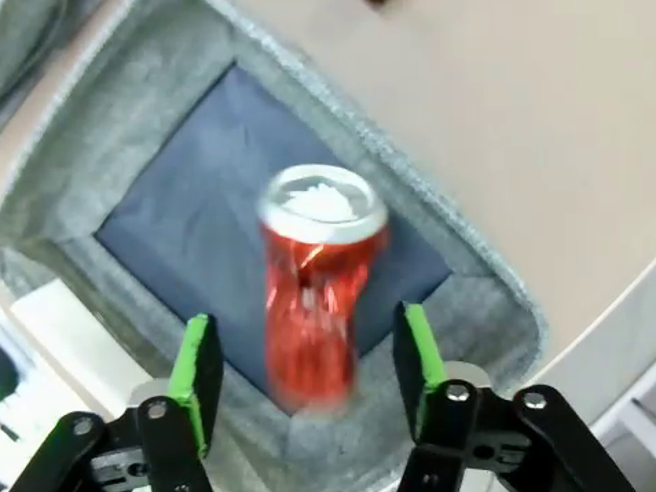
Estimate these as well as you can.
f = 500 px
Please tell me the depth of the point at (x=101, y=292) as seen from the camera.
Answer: roughly 13.5 inches
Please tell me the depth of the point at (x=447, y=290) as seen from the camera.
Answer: roughly 13.2 inches
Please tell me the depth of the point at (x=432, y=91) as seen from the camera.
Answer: roughly 12.8 inches
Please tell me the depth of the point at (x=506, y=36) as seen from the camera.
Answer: roughly 12.5 inches
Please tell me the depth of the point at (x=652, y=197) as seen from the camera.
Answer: roughly 13.2 inches
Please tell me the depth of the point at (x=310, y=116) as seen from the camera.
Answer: roughly 12.5 inches
